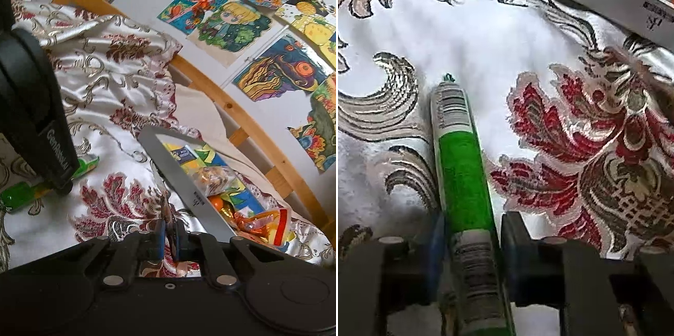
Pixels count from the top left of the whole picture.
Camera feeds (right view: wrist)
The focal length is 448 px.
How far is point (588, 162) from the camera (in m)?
0.21
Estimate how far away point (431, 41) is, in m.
0.22
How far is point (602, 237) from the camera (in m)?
0.19
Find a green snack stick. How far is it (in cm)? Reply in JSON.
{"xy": [464, 172], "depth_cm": 15.2}
